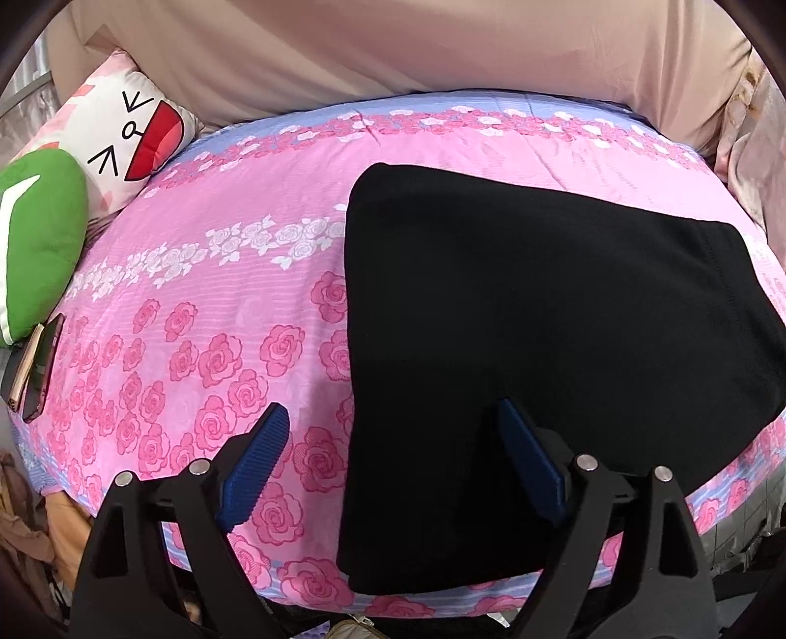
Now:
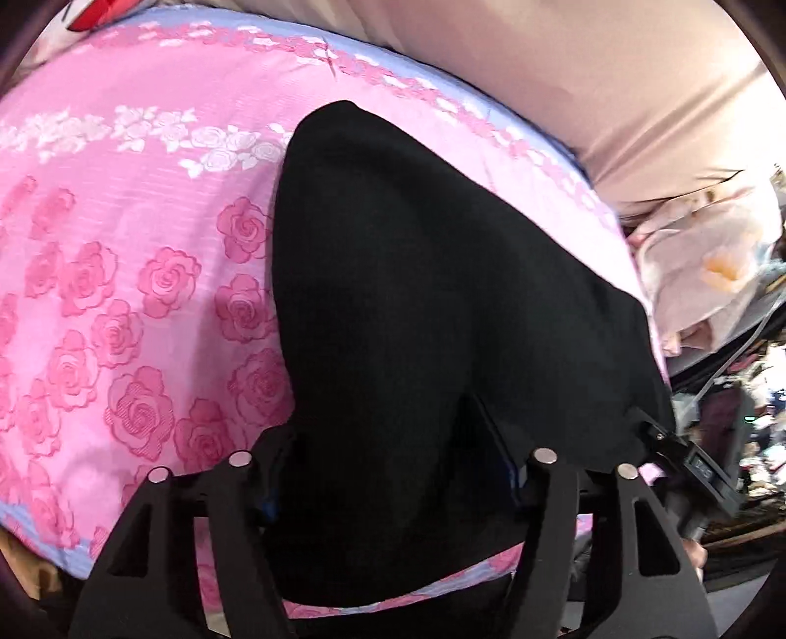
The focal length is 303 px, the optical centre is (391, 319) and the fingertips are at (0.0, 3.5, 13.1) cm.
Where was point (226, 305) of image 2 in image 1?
[329, 356]
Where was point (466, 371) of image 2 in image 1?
[519, 371]
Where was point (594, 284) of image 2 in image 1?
[679, 231]
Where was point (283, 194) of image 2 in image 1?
[347, 262]
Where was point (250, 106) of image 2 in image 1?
[314, 198]
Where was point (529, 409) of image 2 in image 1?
[602, 393]
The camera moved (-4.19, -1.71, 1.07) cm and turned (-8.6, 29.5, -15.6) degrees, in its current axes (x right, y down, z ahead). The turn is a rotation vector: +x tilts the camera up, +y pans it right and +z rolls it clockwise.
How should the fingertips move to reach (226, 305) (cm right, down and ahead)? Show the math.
In image 1: (329, 356)
Lens distortion: too large to triangulate
Estimated depth ≈ 11.9 cm
Right of the camera ≈ -7.2 cm
Down from the camera ≈ -0.6 cm
Offset = (right, down, depth) - fingertips = (-7.2, -0.6, 11.9) - (0.0, 3.5, 13.1) = (-7.2, -4.1, -1.2) cm
Is that point where the fingertips would close? no
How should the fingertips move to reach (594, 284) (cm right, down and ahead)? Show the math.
In image 1: (679, 231)
Lens distortion: too large to triangulate
Estimated depth ≈ 22.6 cm
Right of the camera ≈ 18.2 cm
Down from the camera ≈ -3.1 cm
Offset = (right, down, depth) - fingertips = (18.2, -3.1, 22.6) - (0.0, 3.5, 13.1) = (18.2, -6.6, 9.5) cm
Is that point where the fingertips would close? no
